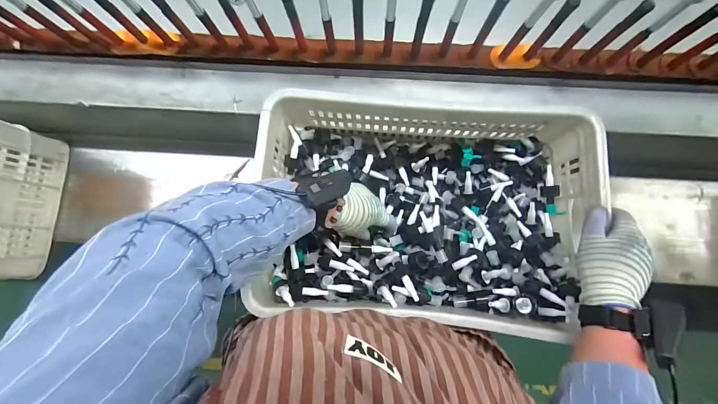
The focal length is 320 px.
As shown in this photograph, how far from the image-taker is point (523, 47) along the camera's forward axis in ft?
1.92

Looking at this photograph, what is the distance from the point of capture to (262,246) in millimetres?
351

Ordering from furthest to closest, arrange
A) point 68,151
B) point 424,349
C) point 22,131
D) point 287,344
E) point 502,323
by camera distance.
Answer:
point 68,151, point 22,131, point 502,323, point 424,349, point 287,344

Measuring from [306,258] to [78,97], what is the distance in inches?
22.57

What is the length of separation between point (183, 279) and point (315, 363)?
12.6cm

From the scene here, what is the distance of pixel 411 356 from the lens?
0.28 metres

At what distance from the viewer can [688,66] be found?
570 mm

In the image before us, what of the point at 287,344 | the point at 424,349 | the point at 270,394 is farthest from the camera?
the point at 424,349

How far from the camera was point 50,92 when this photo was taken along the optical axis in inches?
25.62

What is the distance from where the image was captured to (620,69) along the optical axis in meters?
0.57

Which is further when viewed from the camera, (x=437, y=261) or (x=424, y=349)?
(x=437, y=261)

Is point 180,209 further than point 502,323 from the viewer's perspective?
No

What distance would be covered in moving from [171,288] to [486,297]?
1.548 feet

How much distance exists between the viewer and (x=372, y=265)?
1.810 feet

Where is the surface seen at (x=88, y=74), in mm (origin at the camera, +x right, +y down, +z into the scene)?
(-533, -250, 634)

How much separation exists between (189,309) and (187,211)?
0.09 metres

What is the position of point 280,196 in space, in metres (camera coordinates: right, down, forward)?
(-0.090, -0.006, 0.368)

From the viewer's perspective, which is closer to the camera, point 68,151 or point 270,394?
point 270,394

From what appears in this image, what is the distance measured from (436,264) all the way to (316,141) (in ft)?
1.03

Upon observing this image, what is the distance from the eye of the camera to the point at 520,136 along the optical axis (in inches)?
23.01

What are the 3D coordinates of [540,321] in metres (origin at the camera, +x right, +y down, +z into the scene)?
(0.283, 0.186, 0.504)

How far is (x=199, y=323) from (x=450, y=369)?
0.21 metres

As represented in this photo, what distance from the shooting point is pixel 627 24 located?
0.49 metres
